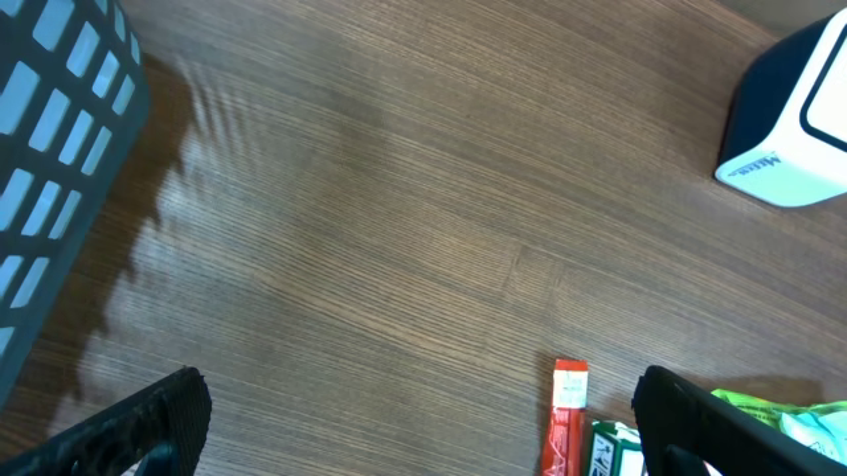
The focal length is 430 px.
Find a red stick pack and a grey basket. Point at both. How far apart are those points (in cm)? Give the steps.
Red stick pack: at (563, 443), depth ≈ 30.5 cm
Grey basket: at (74, 97), depth ≈ 19.3 cm
Offset in the image plane ≈ 33.3 cm
Depth offset = 30.5 − 19.3 = 11.2 cm
Distance = √(offset in the image plane² + depth offset²) = √(33.3² + 11.2²) = 35.1 cm
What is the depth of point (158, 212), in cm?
27.7
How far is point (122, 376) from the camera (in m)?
0.261
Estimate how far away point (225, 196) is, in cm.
28.6
